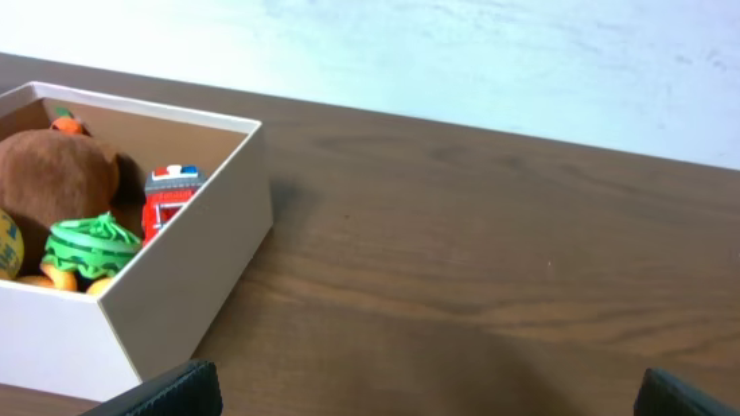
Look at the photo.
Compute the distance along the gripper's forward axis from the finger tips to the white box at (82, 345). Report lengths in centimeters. 10.1 centimeters.
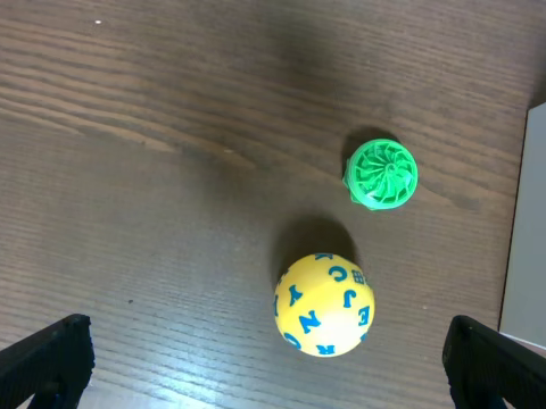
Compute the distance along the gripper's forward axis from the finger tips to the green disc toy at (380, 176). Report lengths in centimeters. 17.5 centimeters.
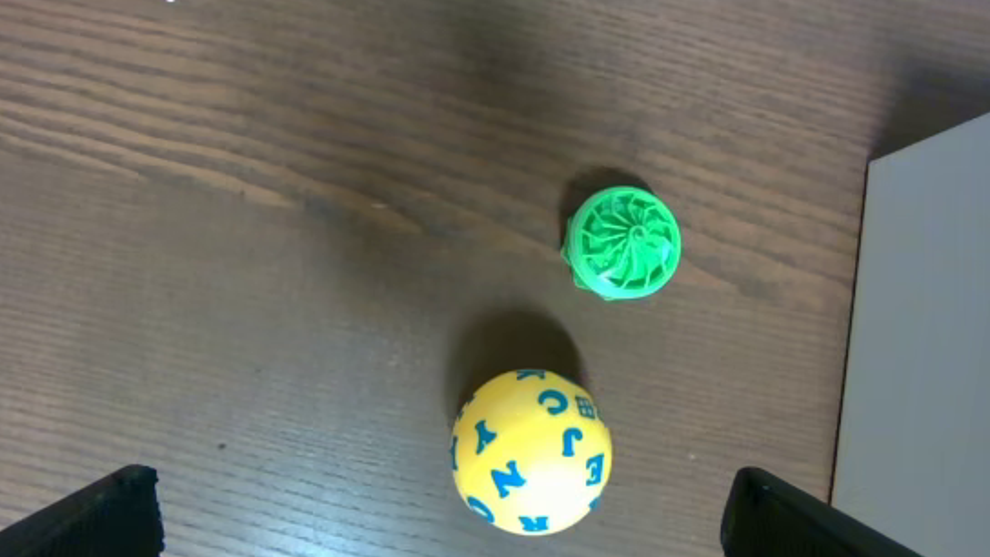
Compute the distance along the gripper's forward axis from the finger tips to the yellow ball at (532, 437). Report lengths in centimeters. 10.2 centimeters.
